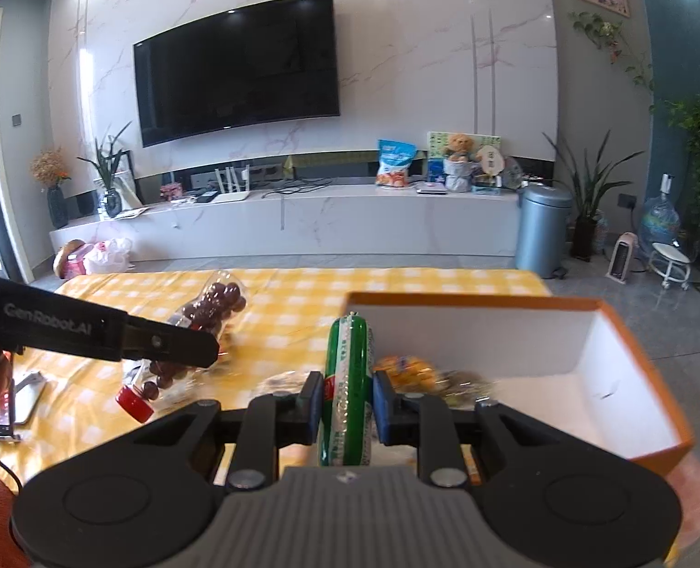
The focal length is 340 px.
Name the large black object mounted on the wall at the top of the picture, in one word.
Television

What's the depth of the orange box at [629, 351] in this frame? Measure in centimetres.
24.6

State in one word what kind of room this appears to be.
Lounge

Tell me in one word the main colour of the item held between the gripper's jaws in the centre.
Green

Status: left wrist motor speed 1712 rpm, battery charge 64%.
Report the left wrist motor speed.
The left wrist motor speed is 1712 rpm.

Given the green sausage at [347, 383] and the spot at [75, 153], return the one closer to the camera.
green sausage at [347, 383]

